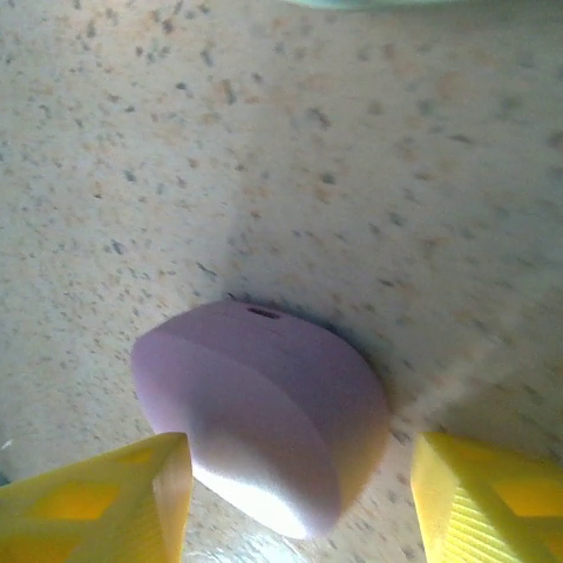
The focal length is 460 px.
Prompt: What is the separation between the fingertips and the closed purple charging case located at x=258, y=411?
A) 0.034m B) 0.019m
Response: B

